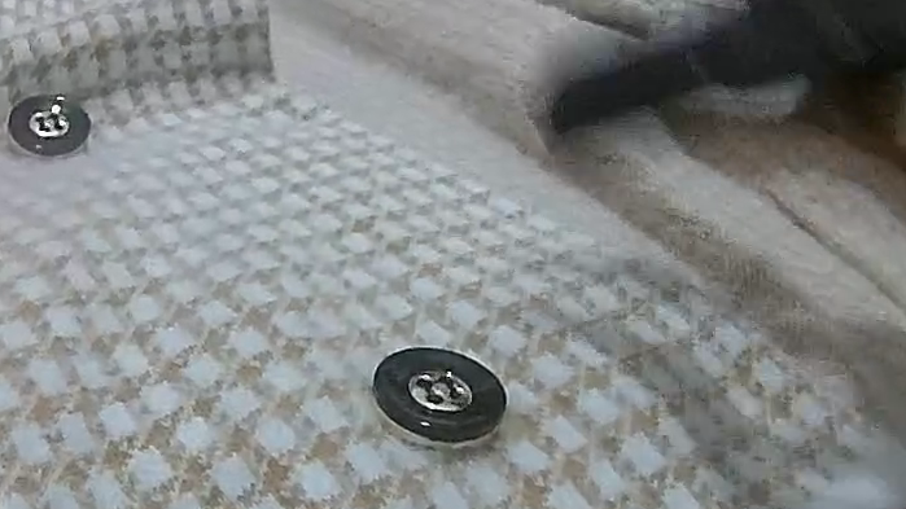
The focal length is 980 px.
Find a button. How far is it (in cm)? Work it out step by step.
Position in the image: (445, 398)
Edges: (376, 373), (500, 419)
Size in pixels = √((500 - 376)² + (419 - 373)²) = 132 px
Real size ≈ 2.6 cm
Distance = focal length · real size / size in pixels = 980 · 2.6 / 132 = 19.3 cm
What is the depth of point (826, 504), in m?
0.191
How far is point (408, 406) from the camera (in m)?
0.186
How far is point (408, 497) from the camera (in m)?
0.169
